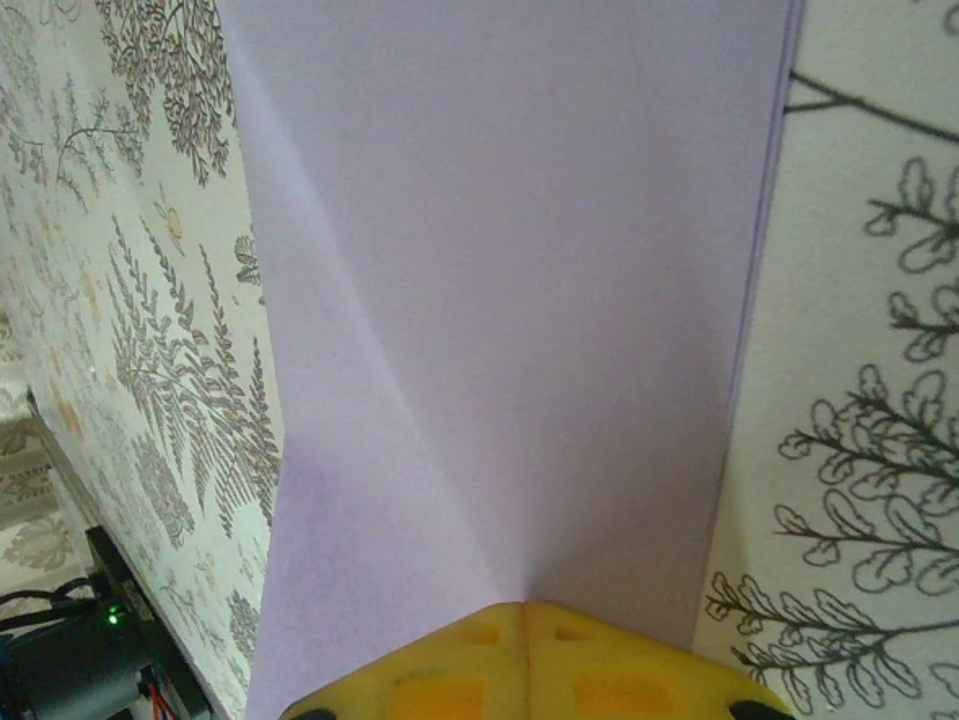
How far are the tips of the gripper jaws from the lilac paper sheet located at <508, 194>, in centimetres?
6.2cm.
